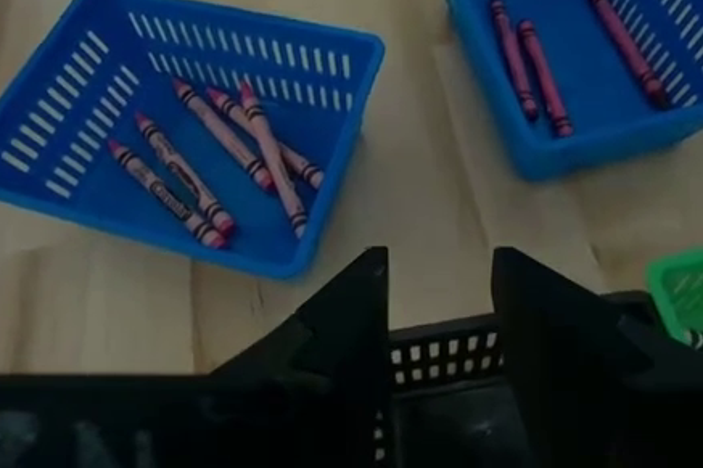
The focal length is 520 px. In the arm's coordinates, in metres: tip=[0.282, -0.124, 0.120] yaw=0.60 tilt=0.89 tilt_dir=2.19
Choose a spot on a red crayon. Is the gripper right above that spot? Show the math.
Red crayon: pixel (528, 32)
Where the gripper would land: (435, 371)
Offset right in the image ≈ 0.058 m
Offset up in the image ≈ 0.179 m
Image right, in the arm's axes = (cos(yaw), sin(yaw)) = (cos(0.60), sin(0.60)) = (0.825, 0.565)
Image up, in the arm's axes = (-sin(yaw), cos(yaw)) = (-0.565, 0.825)
Move = offset right · image right + offset up · image up = 0.058 · (0.825, 0.565) + 0.179 · (-0.565, 0.825) = (-0.053, 0.180) m
Target = tip + move = (0.282, -0.124) + (-0.053, 0.180) = (0.229, 0.056) m
Length of the move = √((-0.053)² + 0.180²) = 0.188 m
Lined up (within 0.02 m)? 0.188 ≥ 0.02, so no
